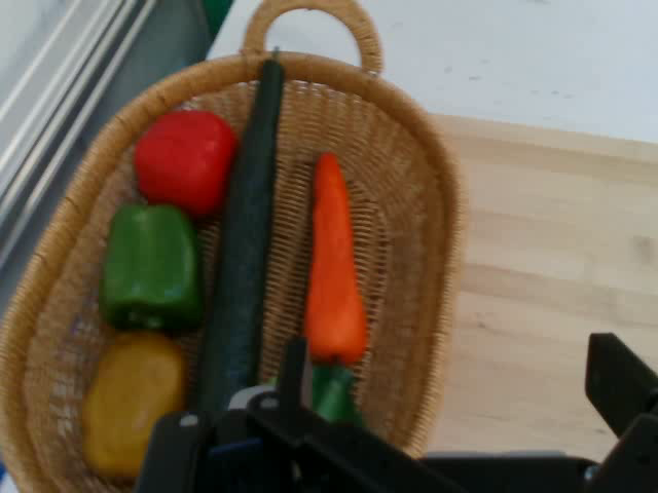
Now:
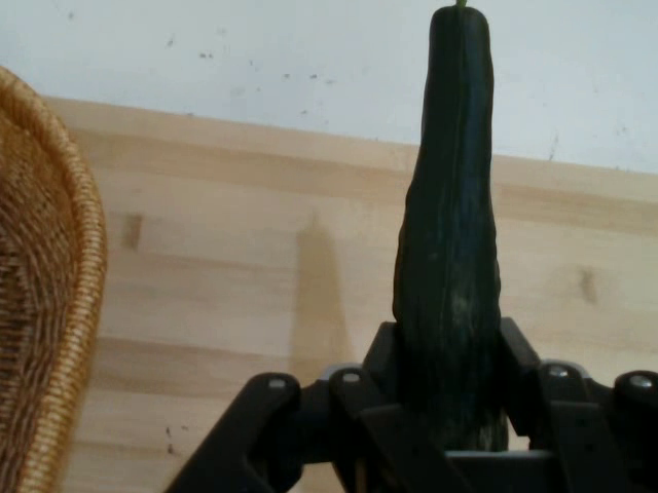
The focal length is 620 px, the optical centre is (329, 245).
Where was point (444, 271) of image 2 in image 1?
out of view
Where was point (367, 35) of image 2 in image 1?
[594, 59]
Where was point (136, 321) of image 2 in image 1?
hidden
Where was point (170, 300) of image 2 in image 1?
[470, 237]
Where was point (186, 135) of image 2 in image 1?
[470, 131]
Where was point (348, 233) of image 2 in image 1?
[592, 198]
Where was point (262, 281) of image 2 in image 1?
[532, 228]
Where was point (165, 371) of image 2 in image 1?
[472, 280]
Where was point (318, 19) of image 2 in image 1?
[555, 48]
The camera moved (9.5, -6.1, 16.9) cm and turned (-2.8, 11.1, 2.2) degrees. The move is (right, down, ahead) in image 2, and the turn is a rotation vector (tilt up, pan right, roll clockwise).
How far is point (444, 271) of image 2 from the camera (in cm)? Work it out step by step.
Same point in image 1: out of view, so can't triangulate
Depth ≈ 16.7 cm
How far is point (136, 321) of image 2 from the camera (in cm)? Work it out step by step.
Same point in image 1: hidden, so can't triangulate
Depth ≈ 31.3 cm
